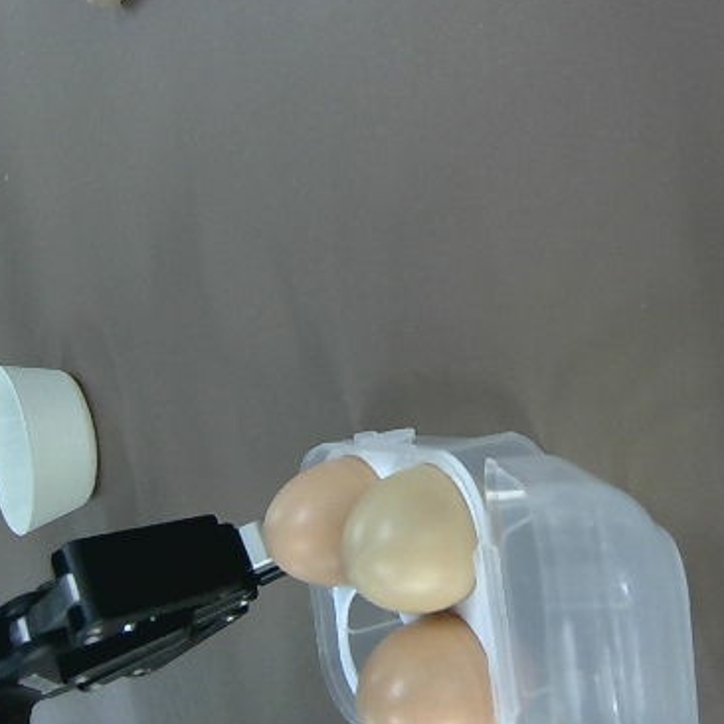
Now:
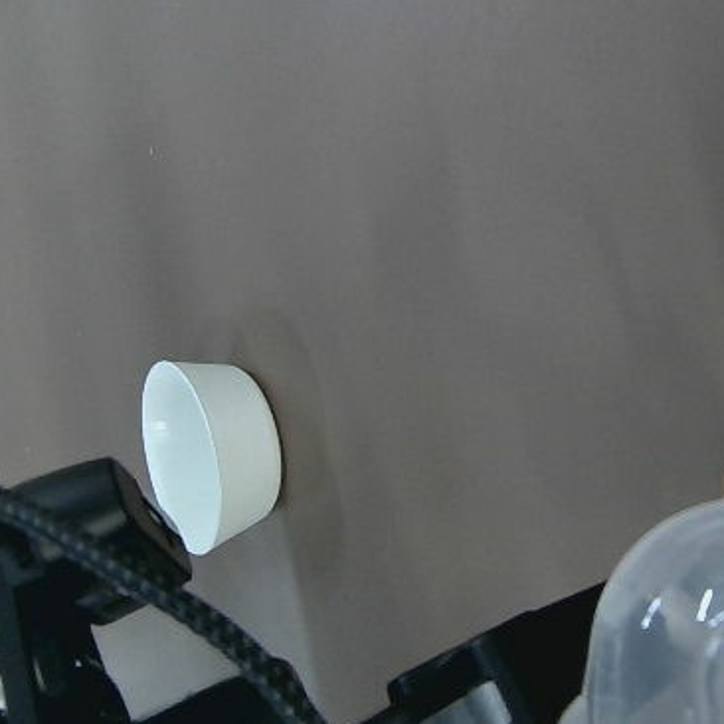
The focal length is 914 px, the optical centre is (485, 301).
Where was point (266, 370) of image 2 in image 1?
[85, 375]
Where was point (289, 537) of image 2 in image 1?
[107, 521]
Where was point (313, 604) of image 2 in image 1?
hidden
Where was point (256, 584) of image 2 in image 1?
hidden
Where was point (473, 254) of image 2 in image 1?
[209, 281]
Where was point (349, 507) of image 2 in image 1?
[139, 493]
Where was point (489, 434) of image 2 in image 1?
[222, 429]
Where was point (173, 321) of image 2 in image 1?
[23, 329]
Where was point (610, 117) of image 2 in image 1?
[280, 180]
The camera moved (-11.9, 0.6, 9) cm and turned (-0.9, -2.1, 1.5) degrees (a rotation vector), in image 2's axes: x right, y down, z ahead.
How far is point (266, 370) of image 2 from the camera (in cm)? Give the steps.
Match in image 1: (85, 375)
Lens distortion: small
With the camera's turn undone = (85, 375) rotated by (0.9, 2.1, -1.5) degrees = (127, 369)
Parallax in x = 127 - 266 = -139 px
Pixels from centre = 127 - 485 = -358 px
Depth = (focal length · move right - pixels from centre · move ahead) / parallax = (914 · (-11.9) - (-358) · 9) / (-139) = (-10876.6 - (-3222)) / (-139) = -7654.6 / (-139) = 55.1 cm
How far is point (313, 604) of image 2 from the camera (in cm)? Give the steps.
Match in image 1: hidden, so can't triangulate
Depth by eye ≈ 54.6 cm
